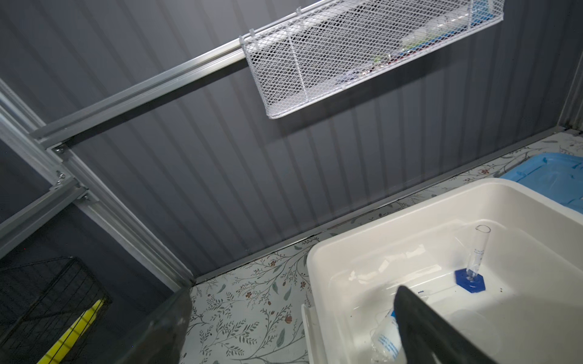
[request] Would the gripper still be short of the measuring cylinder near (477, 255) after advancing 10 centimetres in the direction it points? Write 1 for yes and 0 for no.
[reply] 1
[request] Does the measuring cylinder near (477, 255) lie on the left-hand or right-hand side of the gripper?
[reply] Right.
